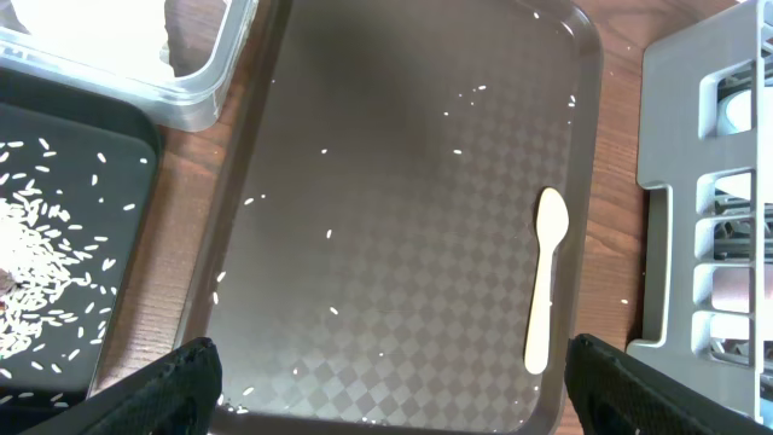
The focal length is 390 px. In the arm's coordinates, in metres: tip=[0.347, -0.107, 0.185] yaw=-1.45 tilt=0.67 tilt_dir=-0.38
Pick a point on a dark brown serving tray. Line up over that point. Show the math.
Dark brown serving tray: at (419, 115)
Where the gripper would land: (288, 297)
Gap right in the picture ≈ 0.098 m
Gap up in the picture ≈ 0.145 m
Picture right, in the arm's axes = (cos(yaw), sin(yaw)) = (cos(-1.45), sin(-1.45)) = (0.121, -0.993)
Picture up, in the arm's axes = (-sin(yaw), cos(yaw)) = (0.993, 0.121)
Move = gap right × picture right + gap up × picture up = 0.098 × (0.121, -0.993) + 0.145 × (0.993, 0.121) = (0.156, -0.080) m
Target = tip + move = (0.347, -0.107) + (0.156, -0.080) = (0.503, -0.187) m
Distance to move = √(0.156² + (-0.080)²) = 0.175 m
Lined up already (within 0.02 m)? 0.175 ≥ 0.02, so no
